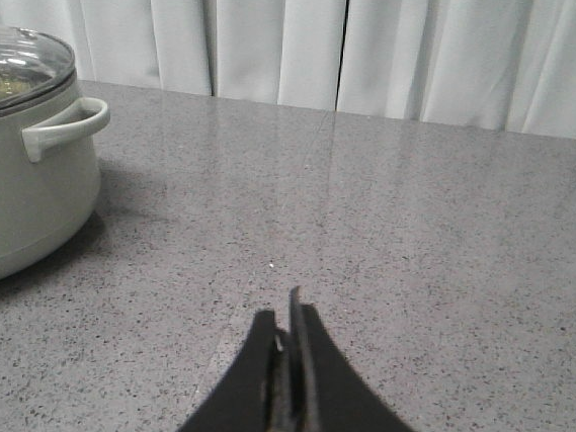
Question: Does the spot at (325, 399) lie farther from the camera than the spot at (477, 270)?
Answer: No.

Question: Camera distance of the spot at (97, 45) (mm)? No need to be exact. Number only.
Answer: 795

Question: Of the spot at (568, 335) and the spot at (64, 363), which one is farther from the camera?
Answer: spot at (568, 335)

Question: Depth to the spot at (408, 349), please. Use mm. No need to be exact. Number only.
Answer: 350

